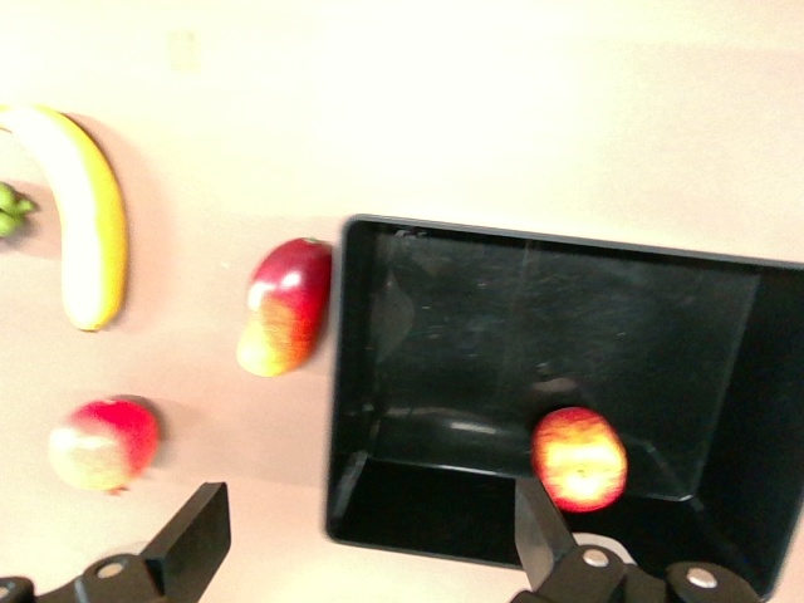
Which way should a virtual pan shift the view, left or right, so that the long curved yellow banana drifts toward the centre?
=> left
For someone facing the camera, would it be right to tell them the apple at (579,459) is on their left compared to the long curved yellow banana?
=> yes
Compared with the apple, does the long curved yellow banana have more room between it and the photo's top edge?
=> no
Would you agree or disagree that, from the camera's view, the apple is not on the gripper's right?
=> disagree
